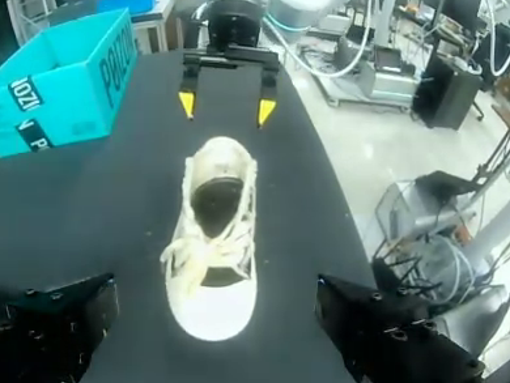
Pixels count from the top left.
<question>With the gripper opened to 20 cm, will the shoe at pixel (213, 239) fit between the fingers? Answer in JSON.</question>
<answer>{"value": true}</answer>
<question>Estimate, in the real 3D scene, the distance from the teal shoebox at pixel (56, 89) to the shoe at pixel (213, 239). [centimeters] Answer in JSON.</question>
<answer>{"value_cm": 36.3}</answer>
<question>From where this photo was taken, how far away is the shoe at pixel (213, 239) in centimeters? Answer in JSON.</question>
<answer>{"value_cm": 25.8}</answer>
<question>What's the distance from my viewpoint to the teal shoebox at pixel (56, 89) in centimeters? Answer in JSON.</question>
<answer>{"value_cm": 39.0}</answer>
